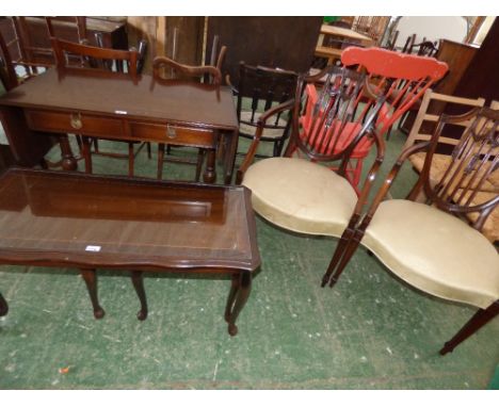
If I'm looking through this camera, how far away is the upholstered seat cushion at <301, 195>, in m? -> 1.45 m
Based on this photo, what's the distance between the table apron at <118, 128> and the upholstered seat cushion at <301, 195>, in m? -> 0.82 m
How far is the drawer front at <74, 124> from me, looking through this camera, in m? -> 1.41 m
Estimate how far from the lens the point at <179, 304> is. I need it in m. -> 1.46 m
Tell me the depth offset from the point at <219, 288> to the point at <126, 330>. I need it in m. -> -0.20 m
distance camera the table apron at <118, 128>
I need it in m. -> 1.44 m
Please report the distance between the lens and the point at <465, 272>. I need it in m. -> 1.23 m
